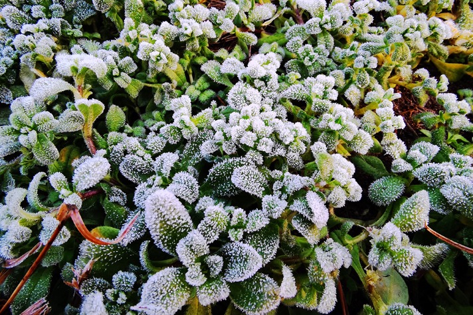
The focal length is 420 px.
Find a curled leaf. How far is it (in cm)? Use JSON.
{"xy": [21, 258], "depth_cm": 16.3}
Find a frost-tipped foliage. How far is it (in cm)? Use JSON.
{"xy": [413, 212], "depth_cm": 15.9}
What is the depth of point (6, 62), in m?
0.207
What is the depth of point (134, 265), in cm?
16.2
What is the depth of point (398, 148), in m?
0.191
